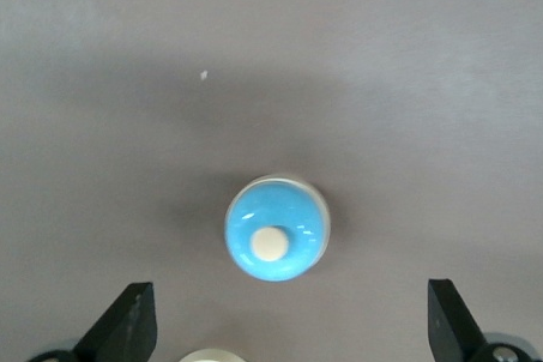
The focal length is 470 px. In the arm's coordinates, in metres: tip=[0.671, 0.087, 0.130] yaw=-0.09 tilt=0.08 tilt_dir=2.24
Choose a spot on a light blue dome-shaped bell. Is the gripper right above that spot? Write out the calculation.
Light blue dome-shaped bell: pixel (277, 219)
Going straight down, the gripper lands at: (311, 215)
Gap right in the picture ≈ -0.018 m
Gap up in the picture ≈ -0.001 m
Picture right, in the arm's axes = (cos(yaw), sin(yaw)) = (cos(-0.09), sin(-0.09)) = (0.996, -0.090)
Picture up, in the arm's axes = (-sin(yaw), cos(yaw)) = (0.090, 0.996)
Move = gap right · picture right + gap up · picture up = -0.018 · (0.996, -0.090) + (-0.001) · (0.090, 0.996) = (-0.018, 0.001) m
Goal = tip + move = (0.671, 0.087) + (-0.018, 0.001) = (0.653, 0.088) m
Length of the move = √((-0.018)² + 0.001²) = 0.018 m
Lined up (within 0.02 m)? 0.018 < 0.02, so yes
